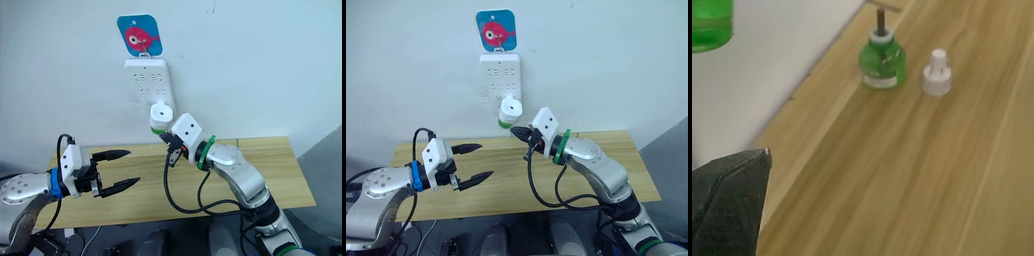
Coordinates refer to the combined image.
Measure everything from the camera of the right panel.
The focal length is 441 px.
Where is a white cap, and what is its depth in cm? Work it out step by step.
Position in the image: (936, 72)
Endpoints: (937, 48), (937, 95)
Span in the image = 95 - 48 = 47 px
True span: about 4.4 cm
Distance from the camera = focal length * true span / span in the image = 441 * 4.4 / 47 = 41.3 cm
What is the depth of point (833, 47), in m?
0.471
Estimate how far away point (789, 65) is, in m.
0.414
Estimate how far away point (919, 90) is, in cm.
42.2
